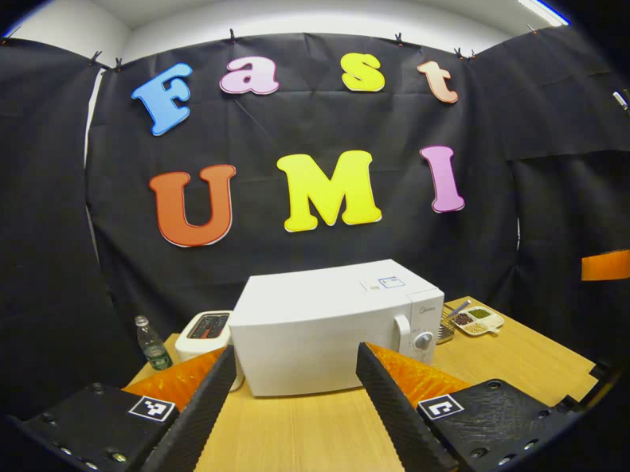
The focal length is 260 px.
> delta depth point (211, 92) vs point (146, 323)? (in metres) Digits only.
0.297
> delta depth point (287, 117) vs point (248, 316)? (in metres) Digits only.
0.406
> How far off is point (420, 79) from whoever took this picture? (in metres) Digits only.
0.842
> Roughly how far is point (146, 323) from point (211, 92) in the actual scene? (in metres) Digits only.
0.871
